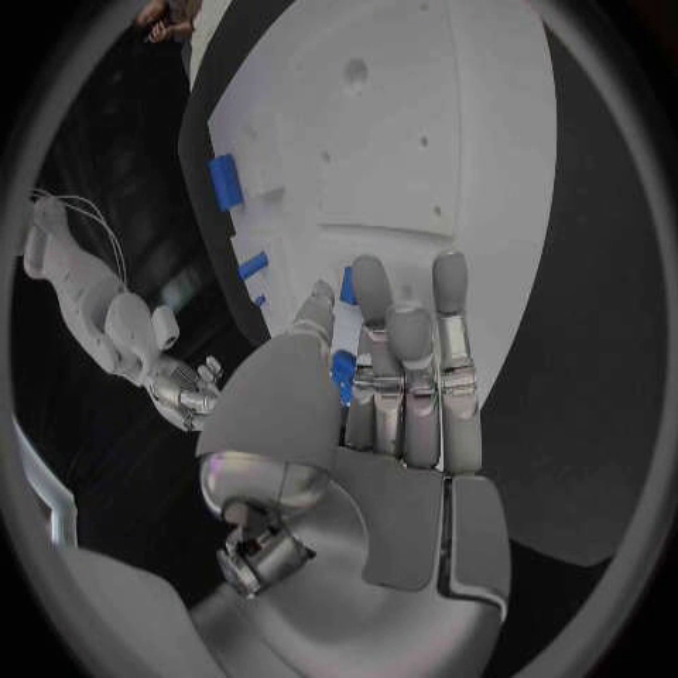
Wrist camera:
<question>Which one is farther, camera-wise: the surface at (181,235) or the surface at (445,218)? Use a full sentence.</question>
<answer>Between the surface at (445,218) and the surface at (181,235), the one that lies farther from the camera is the surface at (181,235).</answer>
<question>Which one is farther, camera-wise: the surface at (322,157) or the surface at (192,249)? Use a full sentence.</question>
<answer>Between the surface at (192,249) and the surface at (322,157), the one that lies farther from the camera is the surface at (192,249).</answer>
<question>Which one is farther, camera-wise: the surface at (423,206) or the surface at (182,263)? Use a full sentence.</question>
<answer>Between the surface at (182,263) and the surface at (423,206), the one that lies farther from the camera is the surface at (182,263).</answer>
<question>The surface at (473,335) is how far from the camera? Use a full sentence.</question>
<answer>The z-distance from the camera to the surface at (473,335) is 115 mm.</answer>
